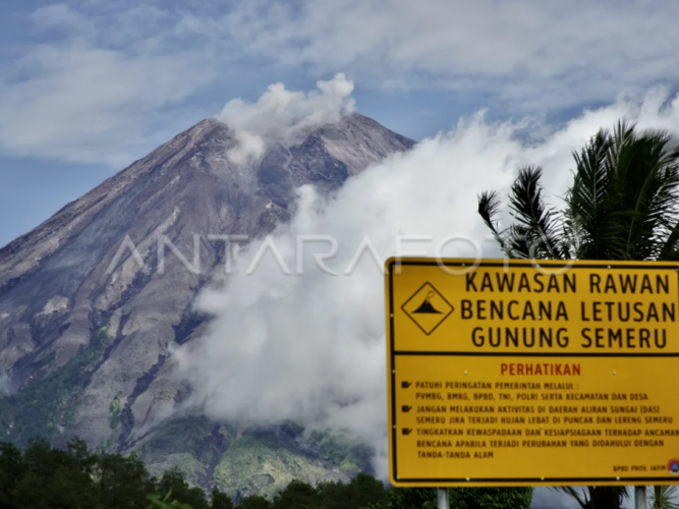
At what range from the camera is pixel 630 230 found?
15.8 meters

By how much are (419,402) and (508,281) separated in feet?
3.58

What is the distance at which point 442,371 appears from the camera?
6033 mm

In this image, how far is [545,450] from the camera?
238 inches

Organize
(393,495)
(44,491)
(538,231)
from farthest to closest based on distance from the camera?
(44,491) → (393,495) → (538,231)

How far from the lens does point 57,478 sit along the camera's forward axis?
5862 cm

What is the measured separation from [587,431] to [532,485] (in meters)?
0.55

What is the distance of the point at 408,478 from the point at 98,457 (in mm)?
73252

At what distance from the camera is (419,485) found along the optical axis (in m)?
5.94

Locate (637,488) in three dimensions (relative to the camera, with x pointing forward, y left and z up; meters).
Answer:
(6.39, -2.21, -1.73)

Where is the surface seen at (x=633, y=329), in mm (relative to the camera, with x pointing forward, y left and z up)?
(6297, -2148, -546)

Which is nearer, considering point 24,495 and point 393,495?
point 393,495

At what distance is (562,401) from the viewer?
241 inches

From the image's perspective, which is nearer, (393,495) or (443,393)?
(443,393)

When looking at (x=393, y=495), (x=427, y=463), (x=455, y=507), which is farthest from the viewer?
(x=393, y=495)

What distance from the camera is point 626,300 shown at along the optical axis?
6.35 metres

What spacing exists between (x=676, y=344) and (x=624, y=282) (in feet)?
1.93

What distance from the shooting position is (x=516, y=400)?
6080 millimetres

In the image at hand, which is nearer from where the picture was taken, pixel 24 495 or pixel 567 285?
pixel 567 285

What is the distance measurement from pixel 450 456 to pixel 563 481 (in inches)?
33.2

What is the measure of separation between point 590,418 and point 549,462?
1.43 ft

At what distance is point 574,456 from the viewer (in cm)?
610

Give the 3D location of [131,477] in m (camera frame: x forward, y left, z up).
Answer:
(72.34, 17.44, -18.77)
